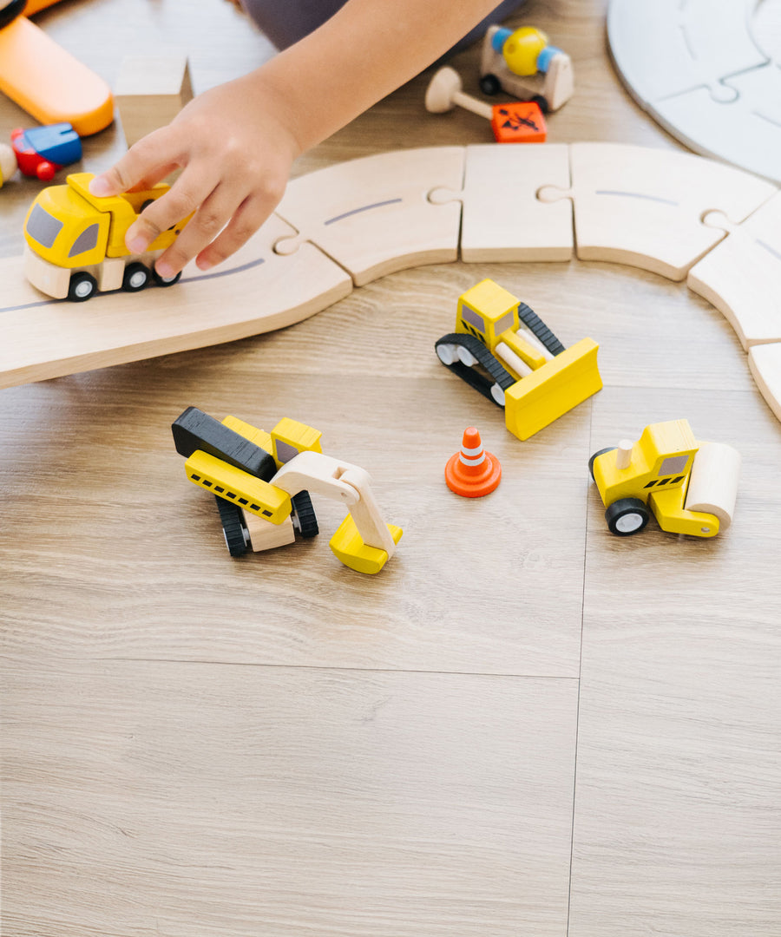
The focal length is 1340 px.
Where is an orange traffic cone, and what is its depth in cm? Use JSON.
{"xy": [473, 468], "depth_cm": 76.0}
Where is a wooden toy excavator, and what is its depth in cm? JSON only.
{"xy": [280, 488], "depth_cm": 72.6}
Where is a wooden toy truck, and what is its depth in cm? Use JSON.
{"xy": [90, 242], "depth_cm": 78.5}
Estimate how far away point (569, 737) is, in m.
0.69
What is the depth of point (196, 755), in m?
0.70
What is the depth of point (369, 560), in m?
0.73
